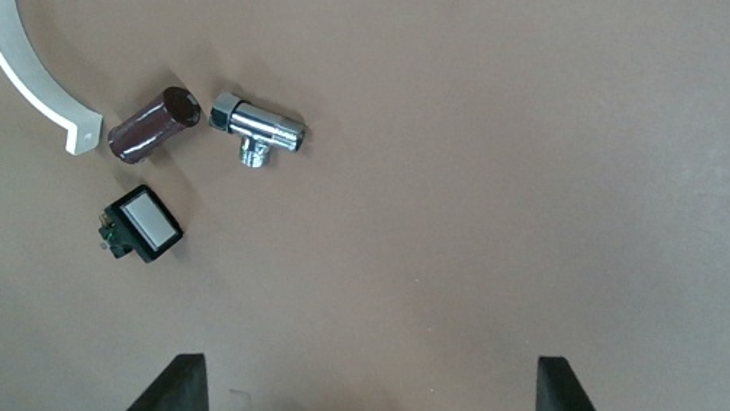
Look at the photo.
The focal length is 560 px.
wrist view, how much up or down to line the jaws with the brown cylinder? Use cm. Return JSON. Positive means up.
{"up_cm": 8.5}

How far do I need to slide sideways to line up with the brown cylinder? Use cm. Return JSON. Positive means right.
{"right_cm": -13.9}

How far in the gripper's pointing direction does the brown cylinder lie beyond the fingertips? Use cm. Return JSON.
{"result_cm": 20.4}

